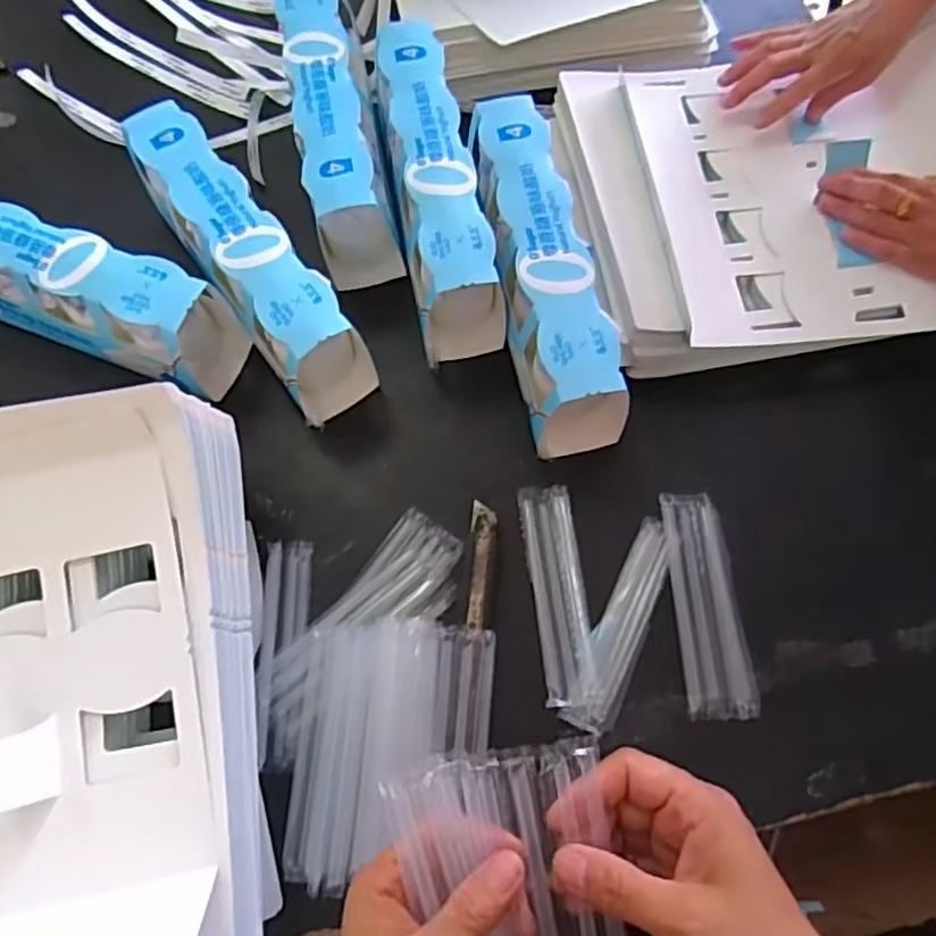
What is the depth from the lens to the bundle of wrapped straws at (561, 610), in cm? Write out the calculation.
Edge pixels: (542, 489), (574, 705)
Real span parallel to the image plane ≈ 15.7 cm
Apparent span = √((574 - 542)² + (705 - 489)²) = 218 px
Focal length ≈ 700 px
Distance from the camera = focal length · real span / apparent span = 700 · 15.7 / 218 = 50.4 cm
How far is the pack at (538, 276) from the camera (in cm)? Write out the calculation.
Edge pixels: (502, 97), (592, 451)
Real span parallel to the image plane ≈ 28.6 cm
Apparent span = √((592 - 502)² + (451 - 97)²) = 365 px
Distance from the camera = focal length · real span / apparent span = 700 · 28.6 / 365 = 54.8 cm
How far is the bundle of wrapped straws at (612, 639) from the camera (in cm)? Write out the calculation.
Edge pixels: (662, 526), (580, 729)
Real span parallel to the image plane ≈ 15.5 cm
Apparent span = √((662 - 580)² + (729 - 526)²) = 219 px
Distance from the camera = focal length · real span / apparent span = 700 · 15.5 / 219 = 49.5 cm
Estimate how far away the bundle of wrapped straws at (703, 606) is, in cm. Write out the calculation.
Edge pixels: (693, 494), (726, 720)
Real span parallel to the image plane ≈ 16.3 cm
Apparent span = √((726 - 693)² + (720 - 494)²) = 228 px
Distance from the camera = focal length · real span / apparent span = 700 · 16.3 / 228 = 50.0 cm
